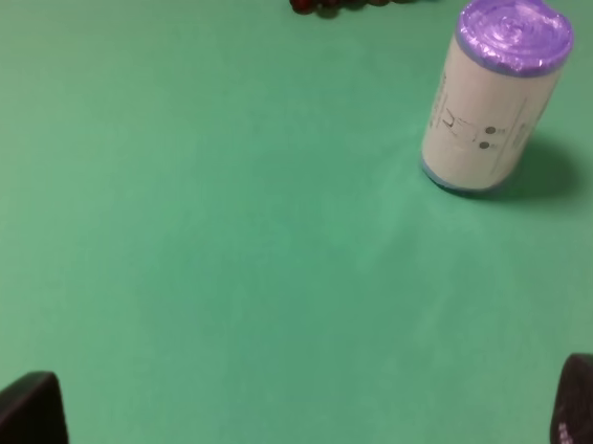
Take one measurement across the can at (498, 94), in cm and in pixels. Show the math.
True size ≈ 6.0 cm
Endpoints: (442, 76), (544, 110)
Size in the image = √((544 - 442)² + (110 - 76)²) = 108 px
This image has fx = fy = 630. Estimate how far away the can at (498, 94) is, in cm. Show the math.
Depth = focal length × true size / size in the image = 630 × 6.0 / 108 = 35.0 cm
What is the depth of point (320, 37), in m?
0.523
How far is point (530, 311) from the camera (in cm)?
37.8
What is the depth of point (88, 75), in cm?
49.2
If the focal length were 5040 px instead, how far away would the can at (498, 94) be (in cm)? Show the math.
Depth = focal length × true size / size in the image = 5040 × 6.0 / 108 = 280.0 cm
